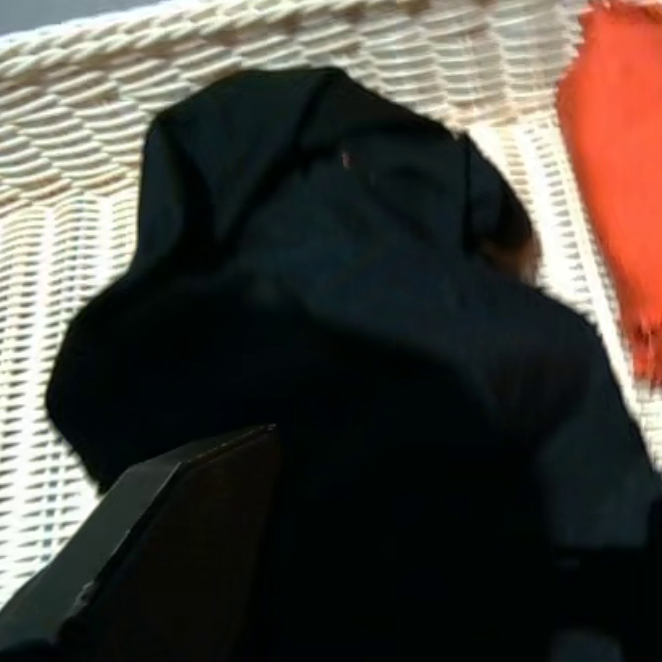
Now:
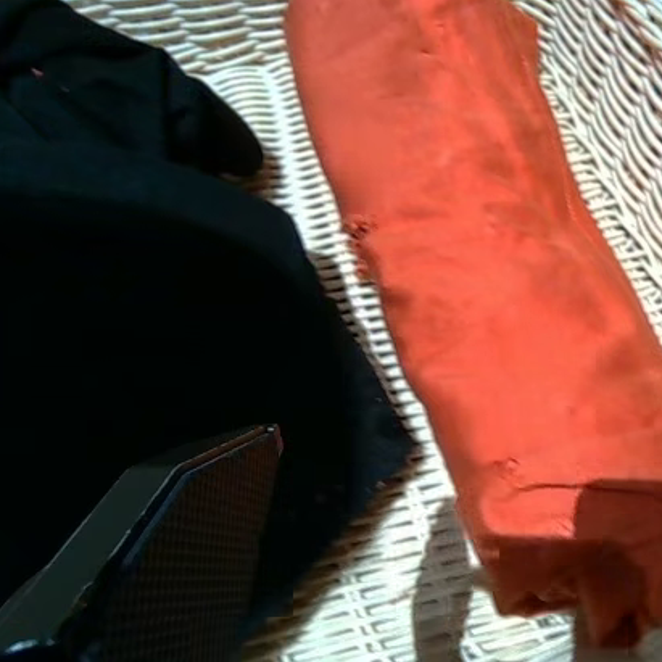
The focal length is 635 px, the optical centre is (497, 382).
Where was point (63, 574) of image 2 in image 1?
on the gripper
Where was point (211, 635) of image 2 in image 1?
on the gripper
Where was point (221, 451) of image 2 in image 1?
on the gripper
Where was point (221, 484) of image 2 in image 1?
on the gripper
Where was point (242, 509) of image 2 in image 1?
on the gripper
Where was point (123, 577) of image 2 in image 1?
on the gripper
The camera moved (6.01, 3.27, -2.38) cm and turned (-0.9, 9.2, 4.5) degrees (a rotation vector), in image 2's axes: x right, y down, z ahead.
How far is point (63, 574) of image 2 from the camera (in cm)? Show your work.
Same point in image 1: it moves with the camera, so can't triangulate
Depth ≈ 6.5 cm
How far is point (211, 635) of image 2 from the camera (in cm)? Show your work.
Same point in image 1: it moves with the camera, so can't triangulate
Depth ≈ 8.1 cm
